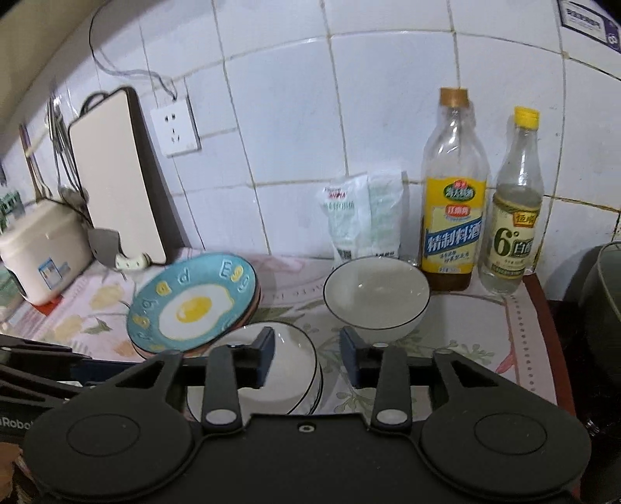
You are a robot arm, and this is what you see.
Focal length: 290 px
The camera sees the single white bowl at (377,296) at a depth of 36 cm.
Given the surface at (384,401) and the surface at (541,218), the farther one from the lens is the surface at (541,218).
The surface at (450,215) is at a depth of 31 cm.
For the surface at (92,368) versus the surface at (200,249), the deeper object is the surface at (200,249).
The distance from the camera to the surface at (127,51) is 33 cm.
